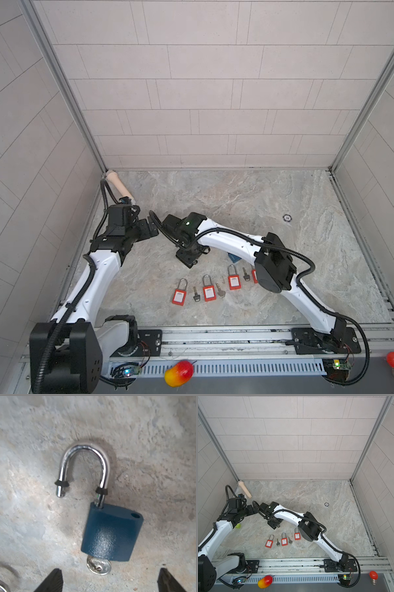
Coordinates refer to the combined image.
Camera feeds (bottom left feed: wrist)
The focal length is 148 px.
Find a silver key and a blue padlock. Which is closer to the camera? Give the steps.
Silver key: pixel (98, 566), depth ≈ 12.6 cm
Blue padlock: pixel (110, 534), depth ≈ 9.8 cm
Depths: 9.8 < 12.6
Closer: blue padlock
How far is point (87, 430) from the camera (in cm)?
8.9
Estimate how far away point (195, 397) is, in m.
0.087
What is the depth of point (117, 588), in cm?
13.8
